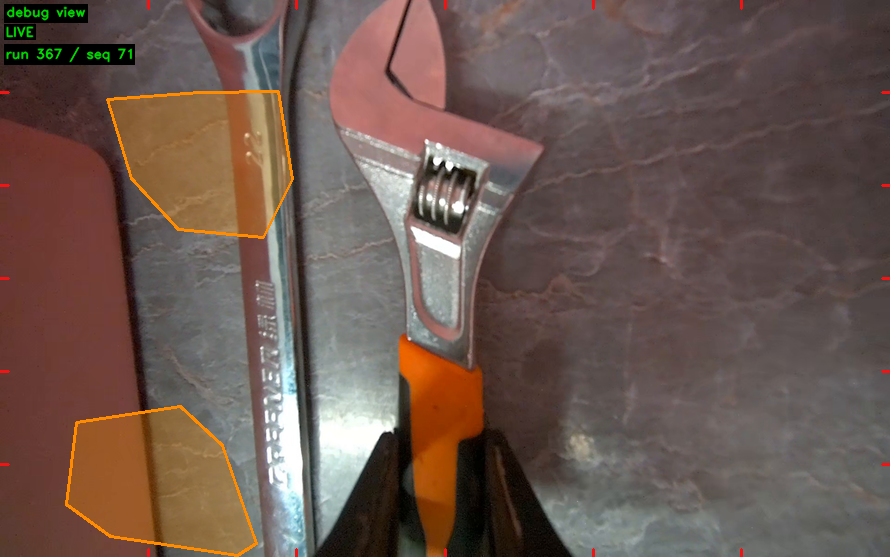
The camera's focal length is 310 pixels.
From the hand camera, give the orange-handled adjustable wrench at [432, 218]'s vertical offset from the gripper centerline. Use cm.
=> 6.3 cm up
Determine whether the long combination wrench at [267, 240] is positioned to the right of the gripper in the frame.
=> No
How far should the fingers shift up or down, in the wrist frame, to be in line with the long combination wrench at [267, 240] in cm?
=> 5.2 cm up
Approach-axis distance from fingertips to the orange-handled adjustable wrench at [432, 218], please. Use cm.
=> 1.7 cm
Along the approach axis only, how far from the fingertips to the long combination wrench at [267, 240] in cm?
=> 3.0 cm
